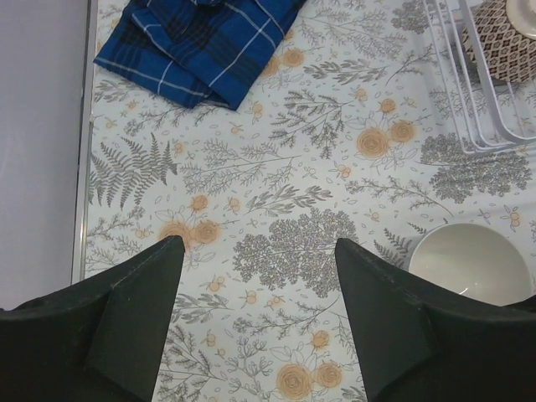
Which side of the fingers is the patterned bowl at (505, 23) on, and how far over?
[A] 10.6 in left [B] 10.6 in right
B
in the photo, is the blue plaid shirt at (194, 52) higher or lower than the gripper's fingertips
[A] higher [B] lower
A
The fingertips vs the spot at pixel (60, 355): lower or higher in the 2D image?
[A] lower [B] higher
B
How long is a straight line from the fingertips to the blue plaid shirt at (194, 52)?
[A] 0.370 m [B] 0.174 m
A
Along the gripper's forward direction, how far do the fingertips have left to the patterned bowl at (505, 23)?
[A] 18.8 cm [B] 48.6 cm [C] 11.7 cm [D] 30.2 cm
D
